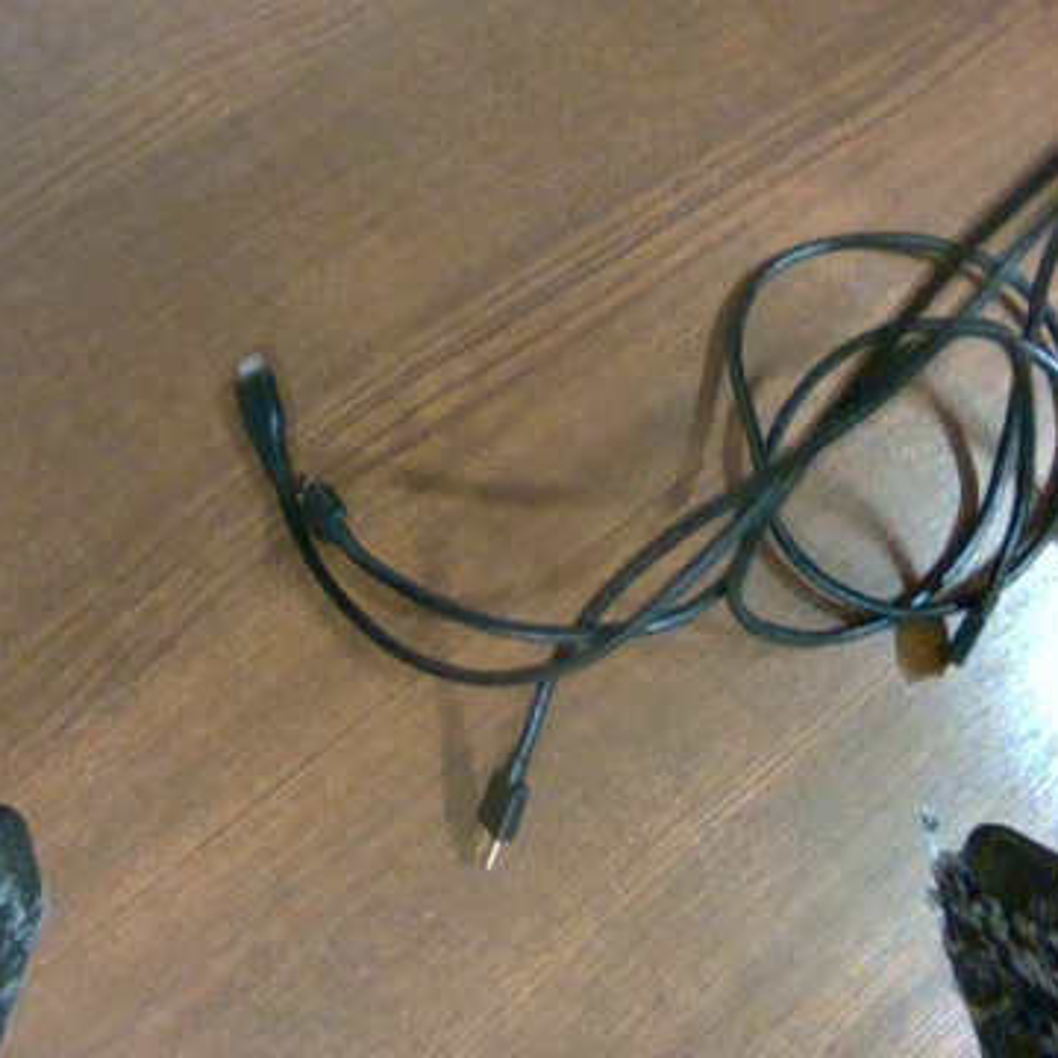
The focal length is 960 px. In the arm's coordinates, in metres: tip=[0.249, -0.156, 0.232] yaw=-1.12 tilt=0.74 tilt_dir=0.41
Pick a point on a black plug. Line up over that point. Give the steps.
Black plug: pixel (501, 806)
Where the gripper would land: (483, 823)
Error right in the image: about 0.006 m
Error up in the image: about 0.006 m
Image right, in the arm's axes = (cos(yaw), sin(yaw)) = (cos(-1.12), sin(-1.12)) = (0.436, -0.900)
Image up, in the arm's axes = (-sin(yaw), cos(yaw)) = (0.900, 0.436)
Move = error right * image right + error up * image up = 0.006 * (0.436, -0.900) + 0.006 * (0.900, 0.436) = (0.008, -0.003) m
New position = tip + move = (0.249, -0.156) + (0.008, -0.003) = (0.257, -0.159) m
Length of the move = sqrt(0.008^2 + (-0.003)^2) = 0.009 m
Already lined up (within 0.02 m)? 0.009 < 0.02, so yes
